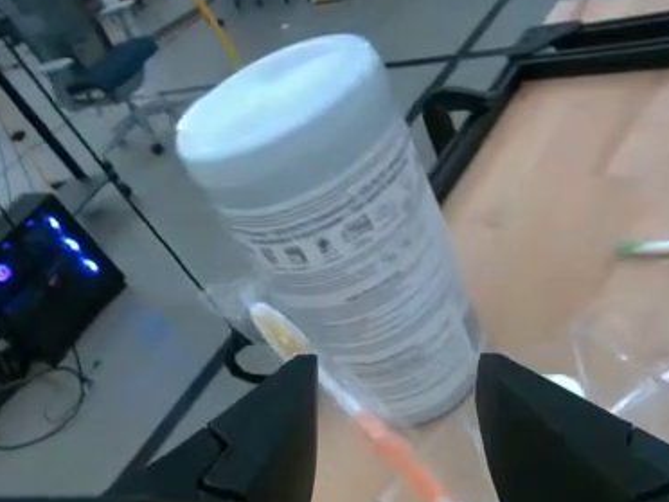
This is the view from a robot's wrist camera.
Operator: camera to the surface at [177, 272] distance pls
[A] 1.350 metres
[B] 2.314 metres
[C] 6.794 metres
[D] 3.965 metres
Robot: [B] 2.314 metres
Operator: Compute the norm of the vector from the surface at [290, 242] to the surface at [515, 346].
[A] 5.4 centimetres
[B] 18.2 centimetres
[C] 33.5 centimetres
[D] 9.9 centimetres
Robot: [B] 18.2 centimetres
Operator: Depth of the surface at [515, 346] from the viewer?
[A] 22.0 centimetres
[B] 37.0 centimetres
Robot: [B] 37.0 centimetres
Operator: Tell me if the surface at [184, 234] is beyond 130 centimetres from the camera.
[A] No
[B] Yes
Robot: [B] Yes
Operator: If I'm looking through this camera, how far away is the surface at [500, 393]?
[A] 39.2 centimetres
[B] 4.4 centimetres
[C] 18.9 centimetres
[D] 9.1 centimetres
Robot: [D] 9.1 centimetres
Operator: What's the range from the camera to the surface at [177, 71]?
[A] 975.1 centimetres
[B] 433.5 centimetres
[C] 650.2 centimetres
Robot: [B] 433.5 centimetres
